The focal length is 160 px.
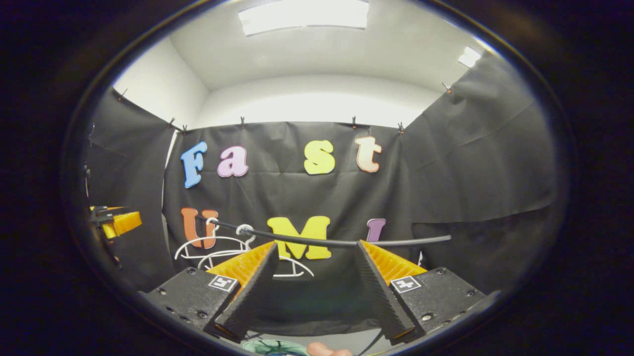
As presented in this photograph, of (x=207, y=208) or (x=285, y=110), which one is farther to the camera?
(x=285, y=110)

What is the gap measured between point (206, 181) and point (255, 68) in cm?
189.4

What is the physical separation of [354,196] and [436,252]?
2.184 feet

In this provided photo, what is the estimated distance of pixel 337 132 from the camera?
41.70 inches

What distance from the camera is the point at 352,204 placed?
2.924 feet

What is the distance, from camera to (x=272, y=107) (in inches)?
59.09

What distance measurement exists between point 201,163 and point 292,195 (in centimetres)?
69.3

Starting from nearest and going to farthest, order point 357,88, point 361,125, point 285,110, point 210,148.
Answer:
point 210,148 < point 361,125 < point 285,110 < point 357,88

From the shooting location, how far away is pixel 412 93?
1816mm

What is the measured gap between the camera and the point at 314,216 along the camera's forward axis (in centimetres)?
84.6

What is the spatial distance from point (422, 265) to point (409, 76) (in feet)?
9.096

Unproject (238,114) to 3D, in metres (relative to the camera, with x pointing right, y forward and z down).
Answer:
(-0.922, 1.508, -0.887)

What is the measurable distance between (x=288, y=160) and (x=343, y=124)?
516mm

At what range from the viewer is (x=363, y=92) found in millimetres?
1732

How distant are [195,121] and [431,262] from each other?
290.3 centimetres

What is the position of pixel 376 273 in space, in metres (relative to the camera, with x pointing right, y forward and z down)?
(0.043, 0.094, 0.078)

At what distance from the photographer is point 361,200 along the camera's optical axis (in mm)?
912

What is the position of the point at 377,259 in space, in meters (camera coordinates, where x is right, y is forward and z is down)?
(0.052, 0.117, 0.078)

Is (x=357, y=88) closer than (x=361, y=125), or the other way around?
(x=361, y=125)

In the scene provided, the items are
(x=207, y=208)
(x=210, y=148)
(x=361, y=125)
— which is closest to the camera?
(x=207, y=208)

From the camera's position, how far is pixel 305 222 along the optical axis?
2.712 ft

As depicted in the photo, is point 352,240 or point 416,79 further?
point 416,79

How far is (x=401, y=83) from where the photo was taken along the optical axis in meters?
1.840
